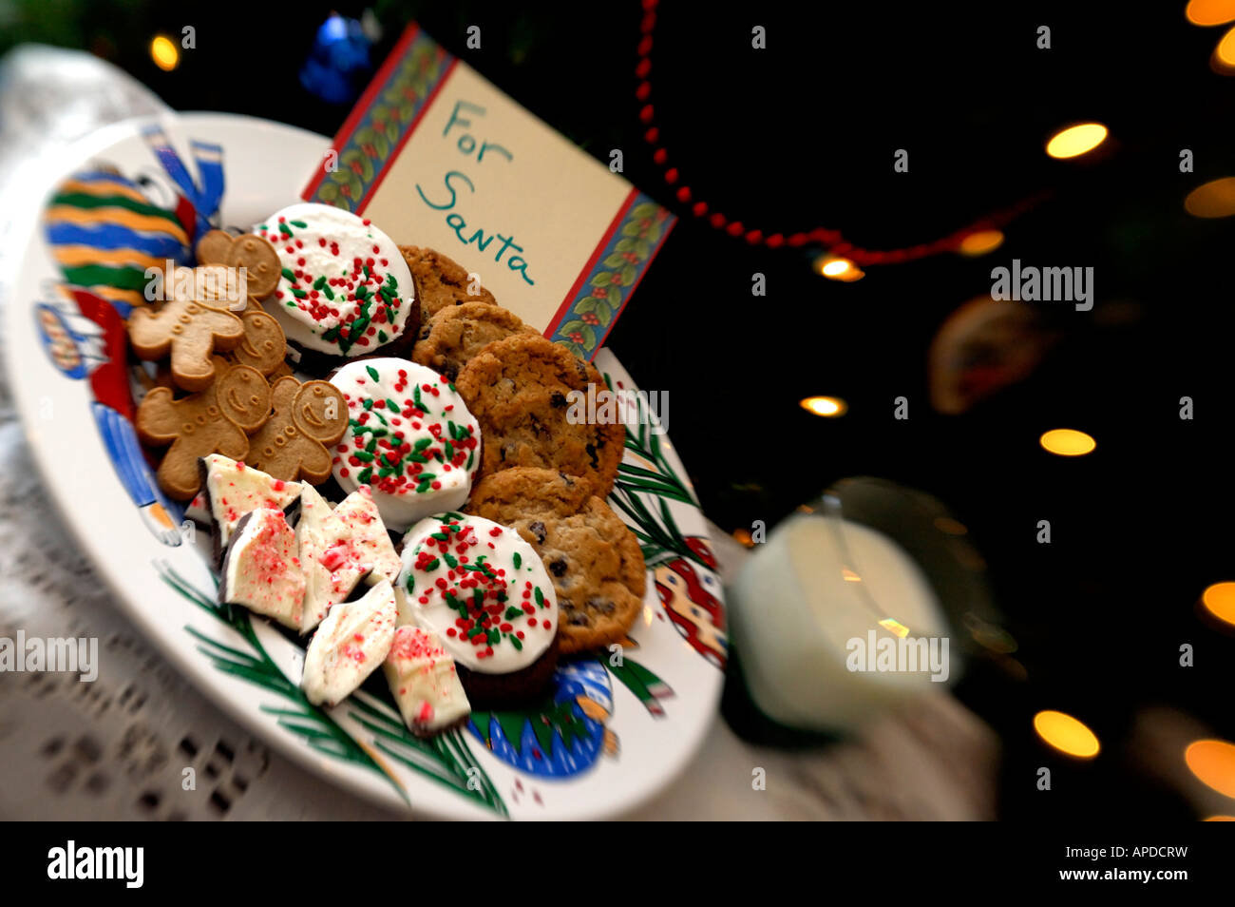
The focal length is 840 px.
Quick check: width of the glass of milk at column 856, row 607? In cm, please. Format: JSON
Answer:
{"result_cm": 7.7}
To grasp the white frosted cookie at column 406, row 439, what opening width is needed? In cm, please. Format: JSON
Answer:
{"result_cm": 5.8}
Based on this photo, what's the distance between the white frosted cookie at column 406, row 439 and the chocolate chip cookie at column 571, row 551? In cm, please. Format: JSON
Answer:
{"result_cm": 7.1}
